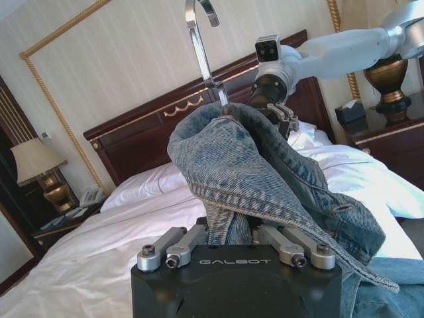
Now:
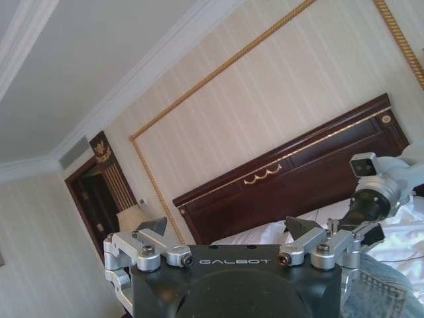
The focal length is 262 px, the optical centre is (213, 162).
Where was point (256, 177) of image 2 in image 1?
[176, 109]
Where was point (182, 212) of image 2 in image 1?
[95, 146]
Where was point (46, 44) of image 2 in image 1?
out of view
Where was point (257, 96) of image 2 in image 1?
[181, 17]
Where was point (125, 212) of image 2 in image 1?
[23, 147]
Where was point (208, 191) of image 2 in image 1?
[124, 122]
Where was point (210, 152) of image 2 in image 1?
[126, 78]
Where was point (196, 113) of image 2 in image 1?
[109, 30]
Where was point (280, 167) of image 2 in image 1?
[201, 99]
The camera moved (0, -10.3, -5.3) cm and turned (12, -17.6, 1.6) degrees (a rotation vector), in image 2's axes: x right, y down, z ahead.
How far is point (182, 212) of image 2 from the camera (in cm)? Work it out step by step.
Same point in image 1: (95, 146)
Lens distortion: small
Corrected for the turn = (95, 146) rotated by (-12, 17.6, -1.6) degrees = (182, 203)
Parallax in y = 203 - 212 = -9 px, too small to triangulate
Depth by eye: about 256.0 cm
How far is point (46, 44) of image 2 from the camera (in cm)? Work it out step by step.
Same point in image 1: out of view, so can't triangulate
Depth by eye: about 173.7 cm
